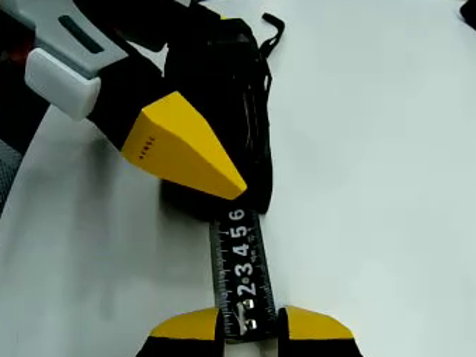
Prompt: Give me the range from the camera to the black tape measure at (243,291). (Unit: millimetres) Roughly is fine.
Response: Looks like 113 mm.

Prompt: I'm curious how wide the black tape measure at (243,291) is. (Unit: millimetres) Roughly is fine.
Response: Maybe 23 mm.

